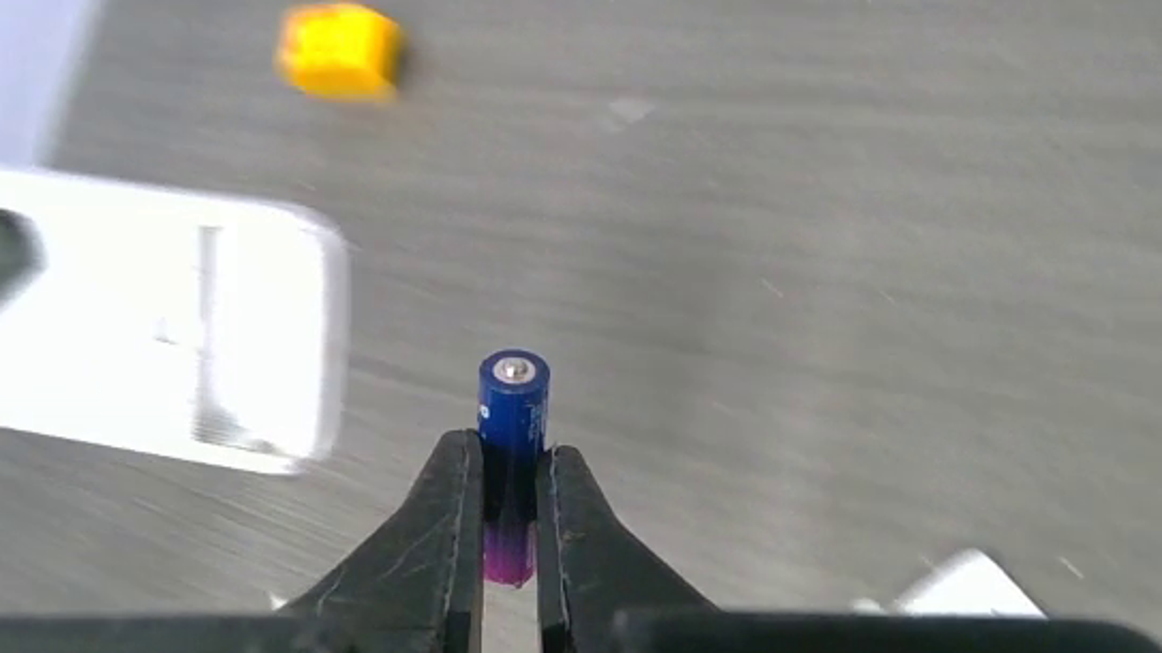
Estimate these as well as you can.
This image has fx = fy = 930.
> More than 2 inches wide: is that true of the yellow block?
Yes
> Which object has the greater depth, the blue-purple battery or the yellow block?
The yellow block
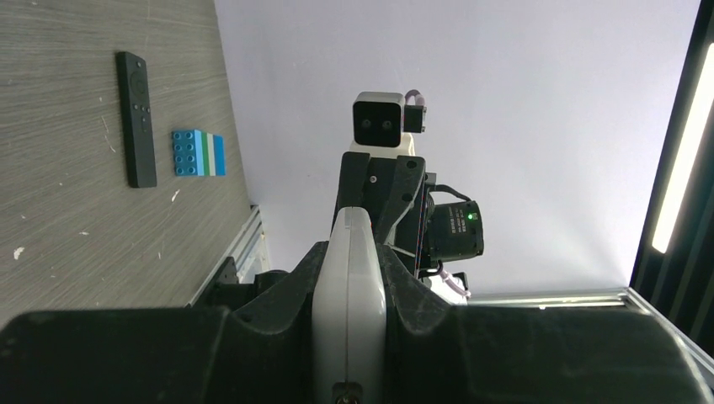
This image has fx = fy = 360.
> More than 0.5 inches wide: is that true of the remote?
Yes
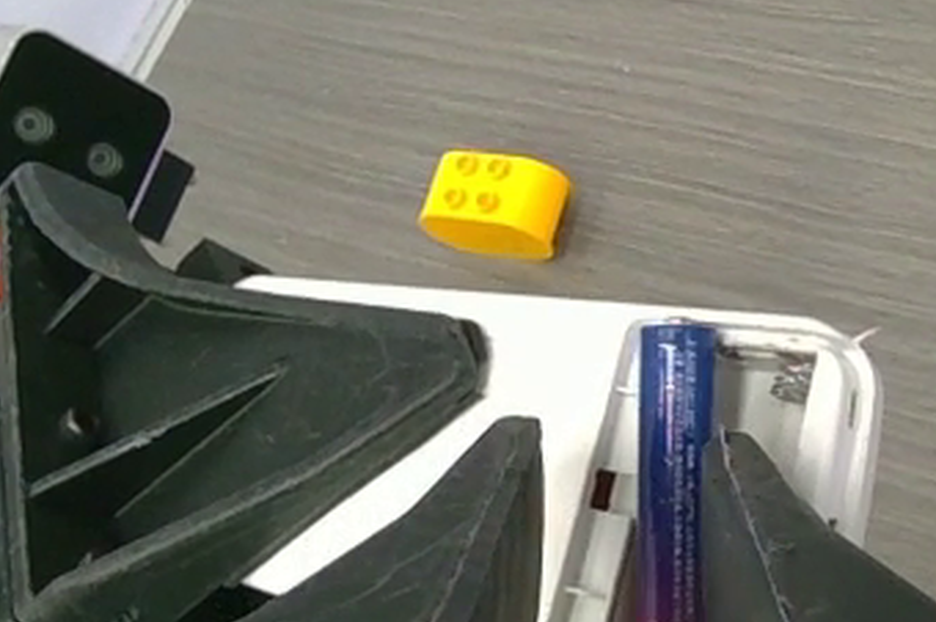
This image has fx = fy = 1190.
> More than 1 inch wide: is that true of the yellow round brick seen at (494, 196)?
Yes
